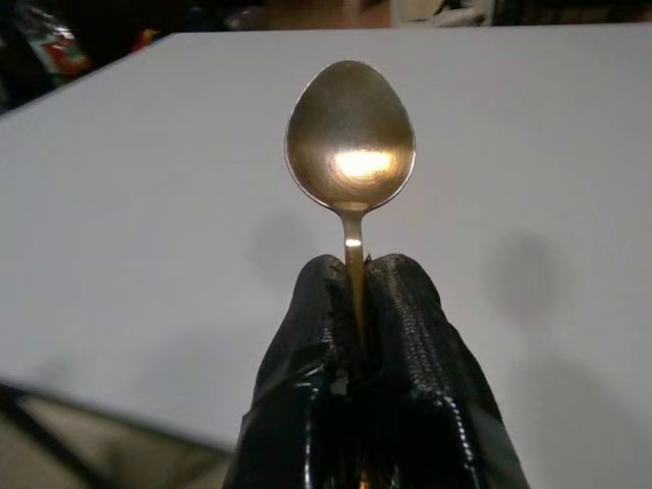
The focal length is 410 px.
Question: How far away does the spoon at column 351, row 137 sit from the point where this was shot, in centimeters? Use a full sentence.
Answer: Seen from the camera, the spoon at column 351, row 137 lies at a depth of 12.2 cm.

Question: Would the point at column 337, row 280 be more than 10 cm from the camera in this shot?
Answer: No

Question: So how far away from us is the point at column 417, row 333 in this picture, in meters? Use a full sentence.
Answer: Seen from the camera, the point at column 417, row 333 lies at a depth of 0.068 m.

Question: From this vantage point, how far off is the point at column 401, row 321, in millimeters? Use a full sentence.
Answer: From the viewpoint of this photo, the point at column 401, row 321 is 71 mm away.

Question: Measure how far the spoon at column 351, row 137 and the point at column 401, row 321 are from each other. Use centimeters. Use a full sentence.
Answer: Going straight from the spoon at column 351, row 137 to the point at column 401, row 321 covers 6.8 cm.

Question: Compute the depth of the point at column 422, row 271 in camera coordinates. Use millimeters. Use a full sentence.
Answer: The point at column 422, row 271 sits 90 mm from the camera.

